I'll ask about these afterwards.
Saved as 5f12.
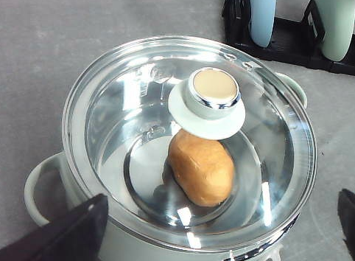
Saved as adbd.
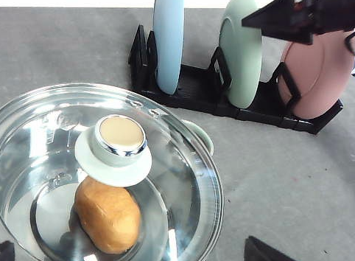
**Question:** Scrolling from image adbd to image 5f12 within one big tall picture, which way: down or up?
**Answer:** down

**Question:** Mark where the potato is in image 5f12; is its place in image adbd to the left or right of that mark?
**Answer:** left

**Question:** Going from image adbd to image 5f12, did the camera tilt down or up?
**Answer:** down

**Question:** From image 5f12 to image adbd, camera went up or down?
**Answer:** up

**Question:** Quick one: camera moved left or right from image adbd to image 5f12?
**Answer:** left

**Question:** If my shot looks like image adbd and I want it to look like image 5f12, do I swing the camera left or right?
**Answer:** left

